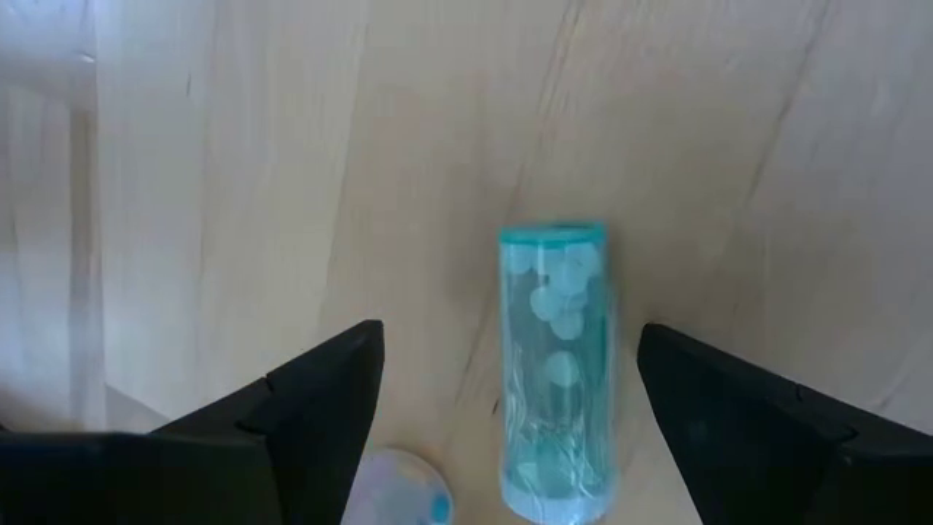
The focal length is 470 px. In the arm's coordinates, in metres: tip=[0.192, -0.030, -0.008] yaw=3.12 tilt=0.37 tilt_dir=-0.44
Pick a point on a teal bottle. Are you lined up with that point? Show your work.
Teal bottle: pixel (556, 369)
Where the gripper would land: (514, 349)
Gap right in the image ≈ 0.011 m
Gap up in the image ≈ 0.001 m
Image right, in the arm's axes = (cos(yaw), sin(yaw)) = (cos(3.12), sin(3.12)) = (-1.000, 0.022)
Image up, in the arm's axes = (-sin(yaw), cos(yaw)) = (-0.022, -1.000)
Move = gap right × image right + gap up × image up = 0.011 × (-1.000, 0.022) + 0.001 × (-0.022, -1.000) = (-0.011, -0.001) m
New position = tip + move = (0.192, -0.030) + (-0.011, -0.001) = (0.181, -0.031) m
Length of the move = √((-0.011)² + (-0.001)²) = 0.011 m
Lined up (within 0.02 m)? 0.011 < 0.02, so yes
